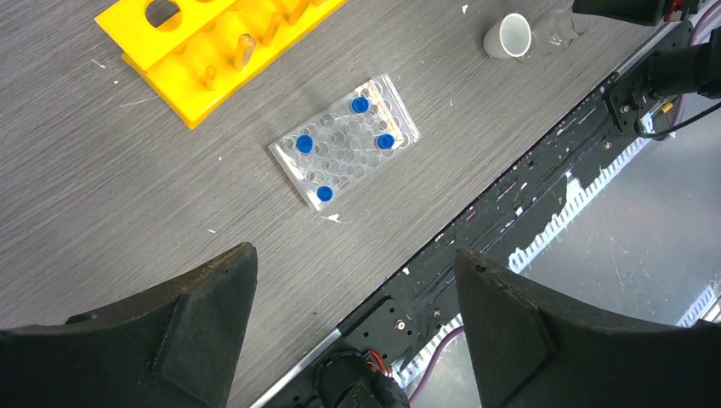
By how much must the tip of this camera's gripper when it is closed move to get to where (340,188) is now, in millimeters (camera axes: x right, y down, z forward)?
(-17, -36, 226)

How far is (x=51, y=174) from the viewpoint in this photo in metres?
0.298

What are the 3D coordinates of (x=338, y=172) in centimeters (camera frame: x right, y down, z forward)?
(-2.1, -3.3, 36.4)

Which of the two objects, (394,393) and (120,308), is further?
(394,393)

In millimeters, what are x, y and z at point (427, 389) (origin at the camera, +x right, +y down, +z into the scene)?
(85, 233, 465)

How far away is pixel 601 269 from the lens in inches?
22.02

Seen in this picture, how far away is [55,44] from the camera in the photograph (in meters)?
0.287

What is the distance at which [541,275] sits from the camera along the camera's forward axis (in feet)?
1.683

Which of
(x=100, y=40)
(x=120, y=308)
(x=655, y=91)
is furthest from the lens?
(x=655, y=91)

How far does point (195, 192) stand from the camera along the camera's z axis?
13.35 inches

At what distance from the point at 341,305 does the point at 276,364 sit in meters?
0.092

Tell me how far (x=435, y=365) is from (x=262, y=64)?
1.321 ft

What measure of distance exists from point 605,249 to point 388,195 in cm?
38.0

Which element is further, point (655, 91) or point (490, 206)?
point (655, 91)

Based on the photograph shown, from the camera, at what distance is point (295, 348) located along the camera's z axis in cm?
39.7

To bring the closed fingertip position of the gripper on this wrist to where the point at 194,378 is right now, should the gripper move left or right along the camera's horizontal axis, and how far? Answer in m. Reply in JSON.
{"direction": "left", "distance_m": 0.040}

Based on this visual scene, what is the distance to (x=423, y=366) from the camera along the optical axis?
0.458m

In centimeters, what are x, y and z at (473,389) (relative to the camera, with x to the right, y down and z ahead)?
(15.3, 24.8, 49.4)

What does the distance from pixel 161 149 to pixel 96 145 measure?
4.9cm

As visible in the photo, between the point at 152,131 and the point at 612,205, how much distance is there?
611 millimetres

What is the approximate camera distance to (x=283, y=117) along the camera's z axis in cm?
35.9

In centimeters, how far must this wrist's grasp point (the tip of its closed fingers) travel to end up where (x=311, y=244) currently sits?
24.4

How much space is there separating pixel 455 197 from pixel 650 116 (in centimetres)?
36.9

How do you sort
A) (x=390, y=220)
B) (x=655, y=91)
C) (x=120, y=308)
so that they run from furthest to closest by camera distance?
(x=655, y=91) > (x=390, y=220) > (x=120, y=308)

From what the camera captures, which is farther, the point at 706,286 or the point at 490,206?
the point at 706,286

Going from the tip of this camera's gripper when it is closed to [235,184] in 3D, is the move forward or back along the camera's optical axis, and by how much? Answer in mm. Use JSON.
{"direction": "forward", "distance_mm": 202}

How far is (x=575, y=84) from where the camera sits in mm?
492
